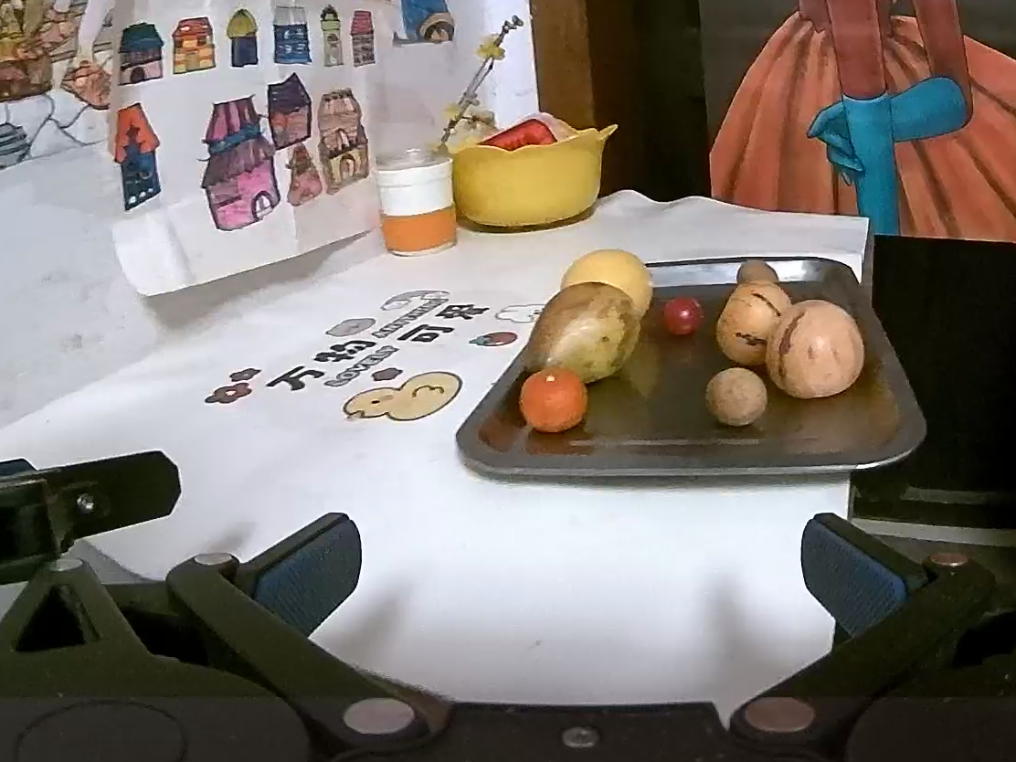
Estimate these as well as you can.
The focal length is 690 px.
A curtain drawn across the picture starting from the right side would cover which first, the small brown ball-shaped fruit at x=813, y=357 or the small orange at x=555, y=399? the small brown ball-shaped fruit
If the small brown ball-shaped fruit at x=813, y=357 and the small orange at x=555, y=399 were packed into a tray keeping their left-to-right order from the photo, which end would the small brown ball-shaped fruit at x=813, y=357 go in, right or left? right
